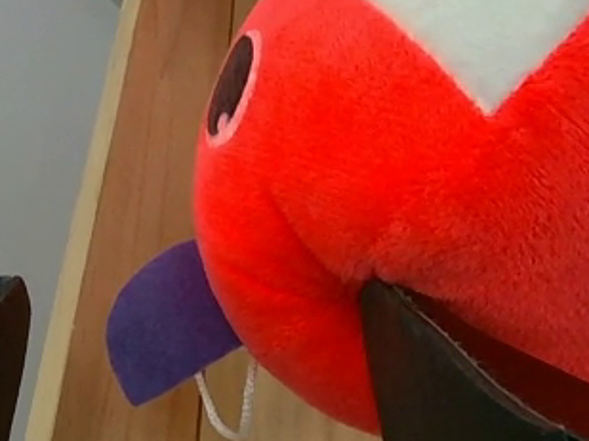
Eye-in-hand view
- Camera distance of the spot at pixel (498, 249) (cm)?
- Somewhere near 12.3 cm.
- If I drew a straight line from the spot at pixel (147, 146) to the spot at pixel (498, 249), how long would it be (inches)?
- The distance is about 6.5 in.
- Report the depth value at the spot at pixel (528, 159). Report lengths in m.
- The spot at pixel (528, 159) sits about 0.121 m away.
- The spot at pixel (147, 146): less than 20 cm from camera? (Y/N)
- N
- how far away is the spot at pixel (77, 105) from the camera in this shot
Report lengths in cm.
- Somewhere near 57.0 cm.
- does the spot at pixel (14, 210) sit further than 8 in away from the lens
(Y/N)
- Y
